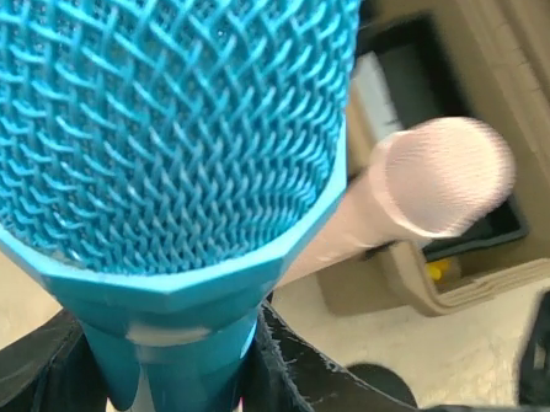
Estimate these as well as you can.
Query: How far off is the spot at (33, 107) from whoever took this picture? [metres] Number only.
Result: 0.059
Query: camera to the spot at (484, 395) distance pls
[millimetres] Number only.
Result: 637
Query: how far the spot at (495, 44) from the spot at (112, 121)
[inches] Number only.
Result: 24.4
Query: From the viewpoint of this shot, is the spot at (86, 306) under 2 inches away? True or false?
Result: False
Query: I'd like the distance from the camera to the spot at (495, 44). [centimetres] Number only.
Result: 60.1
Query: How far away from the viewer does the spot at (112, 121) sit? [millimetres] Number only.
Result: 59
